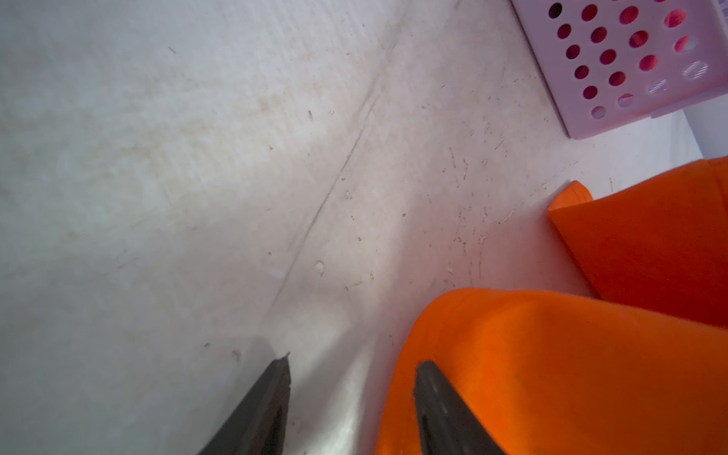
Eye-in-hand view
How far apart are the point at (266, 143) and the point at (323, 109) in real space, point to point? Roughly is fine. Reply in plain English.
The distance of the point at (266, 143) from the point at (323, 109) is about 31 mm.
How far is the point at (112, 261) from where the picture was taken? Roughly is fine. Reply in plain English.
The point at (112, 261) sits 81 mm from the camera.
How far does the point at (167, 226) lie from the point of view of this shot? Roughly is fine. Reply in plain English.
The depth at the point at (167, 226) is 89 mm.
